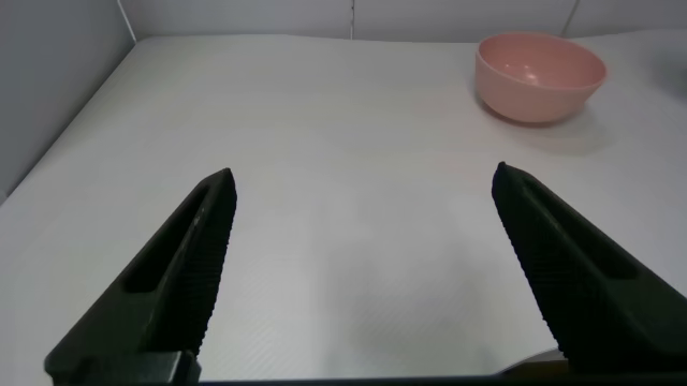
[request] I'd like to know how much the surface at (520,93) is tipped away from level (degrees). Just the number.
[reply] 71
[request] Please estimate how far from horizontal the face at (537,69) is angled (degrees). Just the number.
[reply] 58
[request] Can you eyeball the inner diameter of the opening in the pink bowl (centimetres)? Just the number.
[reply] 13.4
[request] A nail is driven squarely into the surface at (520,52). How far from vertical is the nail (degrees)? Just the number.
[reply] 63
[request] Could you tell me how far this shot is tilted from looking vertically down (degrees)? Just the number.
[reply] 43
